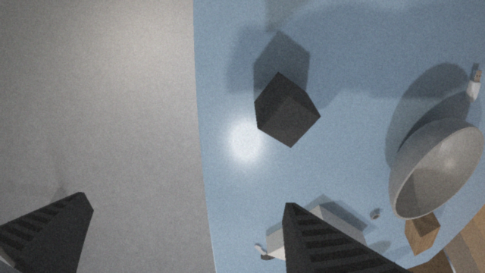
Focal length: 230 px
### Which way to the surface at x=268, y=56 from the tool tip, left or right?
right

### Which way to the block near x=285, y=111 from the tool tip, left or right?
right

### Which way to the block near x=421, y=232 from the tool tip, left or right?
right

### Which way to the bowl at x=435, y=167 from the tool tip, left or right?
right

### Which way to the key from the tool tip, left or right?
right

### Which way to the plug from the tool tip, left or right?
right

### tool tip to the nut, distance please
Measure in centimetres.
25.3 centimeters

